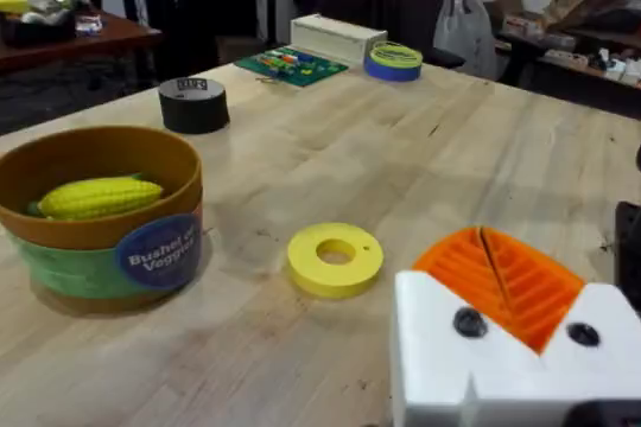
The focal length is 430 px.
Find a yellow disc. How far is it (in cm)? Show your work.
Location: (332, 280)
Endpoints: (289, 260), (382, 260)
Apparent size = 382 - 289 = 93 px
Actual size ≈ 8.5 cm
Depth = focal length * actual size / apparent size = 430 * 8.5 / 93 = 39.3 cm
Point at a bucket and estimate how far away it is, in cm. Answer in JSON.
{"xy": [124, 255], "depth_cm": 29.4}
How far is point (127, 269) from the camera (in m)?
0.303
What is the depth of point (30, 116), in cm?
239.4
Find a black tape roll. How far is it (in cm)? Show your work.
Location: (192, 96)
Endpoints: (161, 110), (224, 100)
Apparent size = sqrt((224 - 161)^2 + (110 - 100)^2) = 64 px
Actual size ≈ 8.1 cm
Depth = focal length * actual size / apparent size = 430 * 8.1 / 64 = 54.4 cm
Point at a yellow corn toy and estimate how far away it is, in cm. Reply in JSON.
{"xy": [87, 199], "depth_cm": 33.4}
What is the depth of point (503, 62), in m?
1.727
